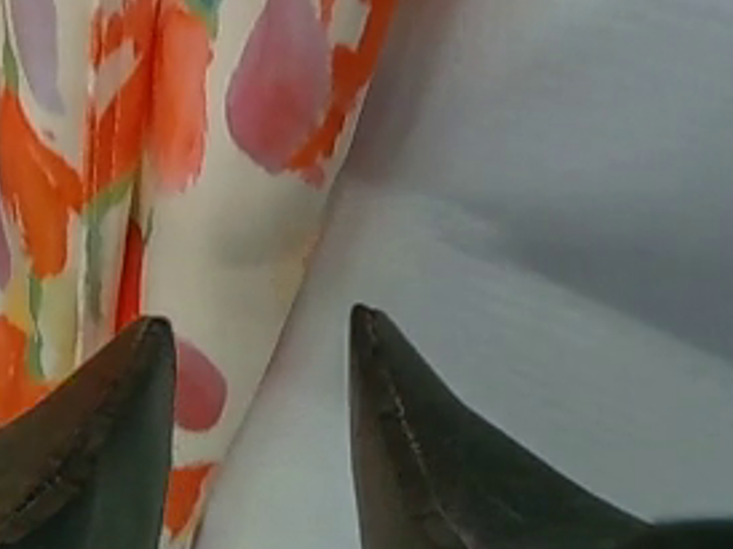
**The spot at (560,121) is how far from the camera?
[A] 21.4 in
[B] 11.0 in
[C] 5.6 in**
[C]

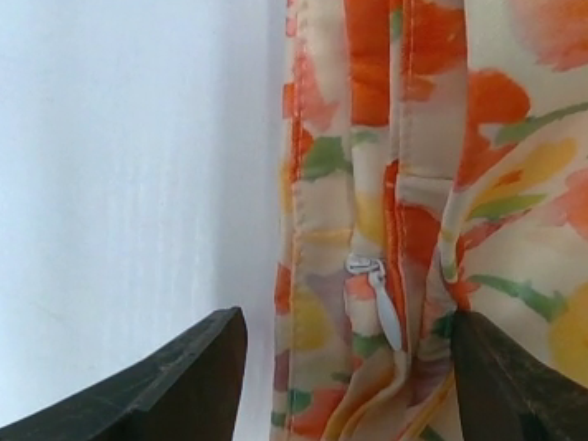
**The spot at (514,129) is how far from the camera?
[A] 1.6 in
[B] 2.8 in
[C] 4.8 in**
[C]

